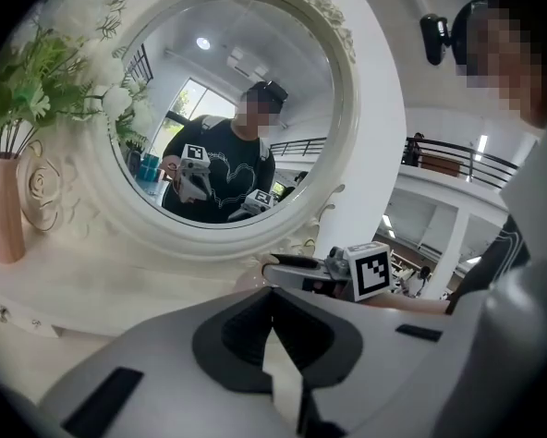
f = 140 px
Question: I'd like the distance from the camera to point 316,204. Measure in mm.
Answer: Its depth is about 321 mm.

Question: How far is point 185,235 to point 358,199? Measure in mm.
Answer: About 535 mm.

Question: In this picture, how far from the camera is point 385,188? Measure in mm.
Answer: That's 693 mm.

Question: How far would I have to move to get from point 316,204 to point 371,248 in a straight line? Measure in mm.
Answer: Approximately 171 mm.

